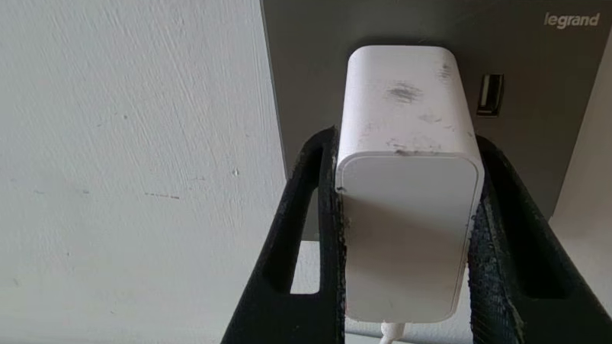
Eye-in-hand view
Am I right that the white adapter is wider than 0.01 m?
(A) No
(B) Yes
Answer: B
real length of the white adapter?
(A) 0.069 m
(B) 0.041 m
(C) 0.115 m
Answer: A
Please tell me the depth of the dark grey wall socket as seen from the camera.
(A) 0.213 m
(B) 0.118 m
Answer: B
